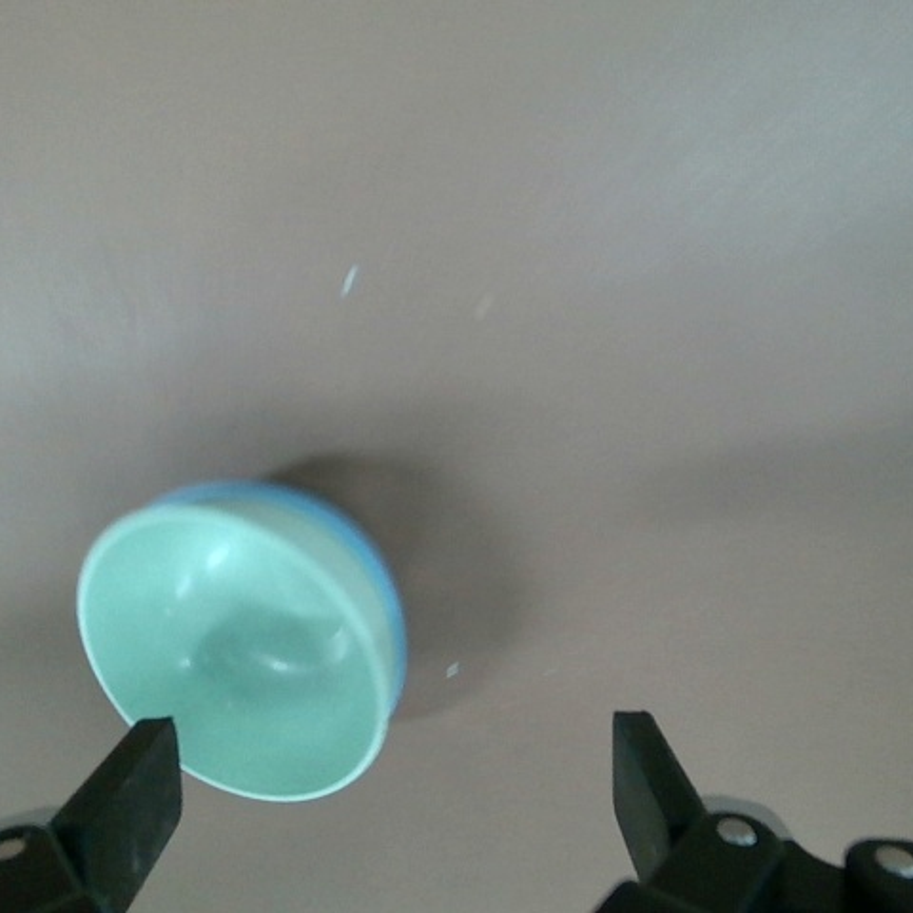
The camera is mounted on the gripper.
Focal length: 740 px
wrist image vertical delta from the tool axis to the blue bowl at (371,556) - 0.2 cm up
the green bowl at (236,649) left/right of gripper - Left
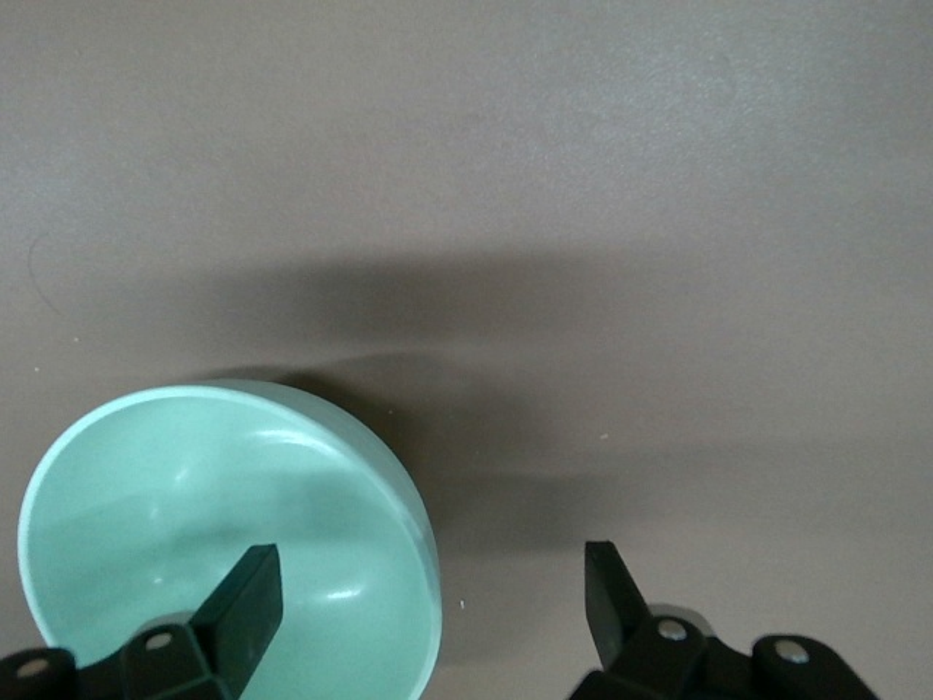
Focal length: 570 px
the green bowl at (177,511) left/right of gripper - Left
